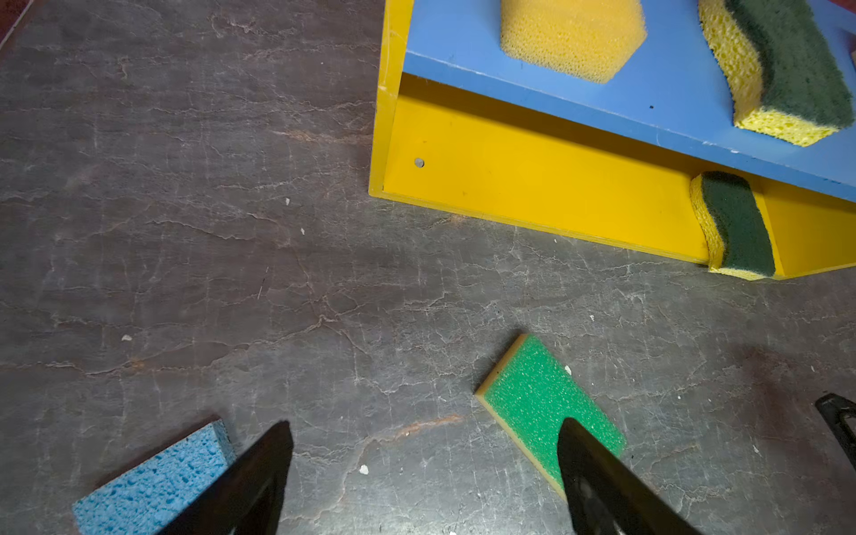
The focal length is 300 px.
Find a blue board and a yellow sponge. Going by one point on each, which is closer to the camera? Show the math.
Blue board: pixel (673, 79), depth: about 19.3 cm
Yellow sponge: pixel (581, 38), depth: about 15.2 cm
Comparison: 15.2 < 19.3
Closer: yellow sponge
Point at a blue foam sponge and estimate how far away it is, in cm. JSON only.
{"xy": [144, 498], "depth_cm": 18.0}
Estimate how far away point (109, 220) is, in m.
0.228
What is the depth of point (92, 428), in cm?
19.4
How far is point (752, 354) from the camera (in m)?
0.334
